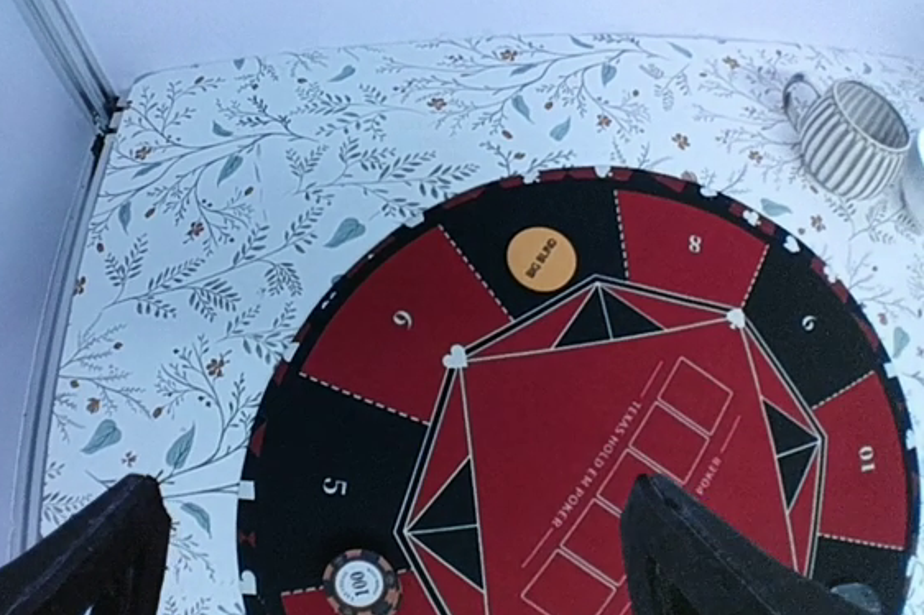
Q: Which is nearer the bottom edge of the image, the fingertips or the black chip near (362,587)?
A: The black chip near (362,587)
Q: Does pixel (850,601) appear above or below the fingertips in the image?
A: Below
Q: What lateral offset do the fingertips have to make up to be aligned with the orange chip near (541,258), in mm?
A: 101 millimeters to the right
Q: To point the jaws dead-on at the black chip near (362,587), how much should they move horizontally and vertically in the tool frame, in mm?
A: 17 millimeters to the left; 198 millimeters down
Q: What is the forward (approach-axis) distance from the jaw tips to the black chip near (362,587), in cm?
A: 8.9 centimeters
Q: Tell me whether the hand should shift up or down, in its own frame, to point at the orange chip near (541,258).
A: Down
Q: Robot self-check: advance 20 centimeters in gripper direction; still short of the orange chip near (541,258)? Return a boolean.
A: True
